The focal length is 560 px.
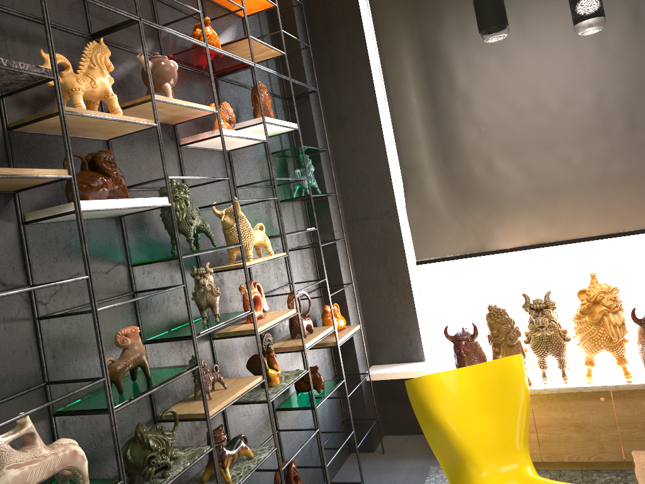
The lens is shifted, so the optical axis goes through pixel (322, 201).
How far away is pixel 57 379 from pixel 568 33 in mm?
3694

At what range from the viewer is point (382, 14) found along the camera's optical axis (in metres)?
4.32

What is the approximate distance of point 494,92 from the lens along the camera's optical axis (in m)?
4.02

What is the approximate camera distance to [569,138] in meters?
3.86

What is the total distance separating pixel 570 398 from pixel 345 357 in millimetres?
1573

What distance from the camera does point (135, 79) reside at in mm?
2663

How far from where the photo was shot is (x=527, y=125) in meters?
3.96

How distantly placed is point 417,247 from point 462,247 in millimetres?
331

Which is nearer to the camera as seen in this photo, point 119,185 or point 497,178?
point 119,185

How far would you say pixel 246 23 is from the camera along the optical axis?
327 cm

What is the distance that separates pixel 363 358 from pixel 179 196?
7.94 feet

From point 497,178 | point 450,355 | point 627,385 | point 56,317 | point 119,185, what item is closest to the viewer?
point 56,317

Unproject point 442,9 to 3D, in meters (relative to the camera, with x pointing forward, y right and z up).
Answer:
(4.12, 0.89, 1.42)

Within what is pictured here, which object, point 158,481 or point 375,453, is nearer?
point 158,481

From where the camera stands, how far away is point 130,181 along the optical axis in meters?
2.51

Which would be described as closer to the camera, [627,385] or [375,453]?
[627,385]

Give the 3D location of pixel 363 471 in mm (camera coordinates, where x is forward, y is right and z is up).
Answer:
(3879, 287, -1880)

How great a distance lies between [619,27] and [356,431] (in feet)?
11.2

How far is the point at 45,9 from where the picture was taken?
1.87m

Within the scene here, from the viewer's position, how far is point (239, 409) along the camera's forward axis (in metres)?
2.97

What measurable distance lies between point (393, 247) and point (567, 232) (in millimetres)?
1251

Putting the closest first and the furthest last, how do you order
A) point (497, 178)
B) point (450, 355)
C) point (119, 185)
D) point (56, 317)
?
point (56, 317), point (119, 185), point (497, 178), point (450, 355)

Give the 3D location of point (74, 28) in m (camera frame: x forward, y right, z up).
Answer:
(2.36, -1.05, 0.73)
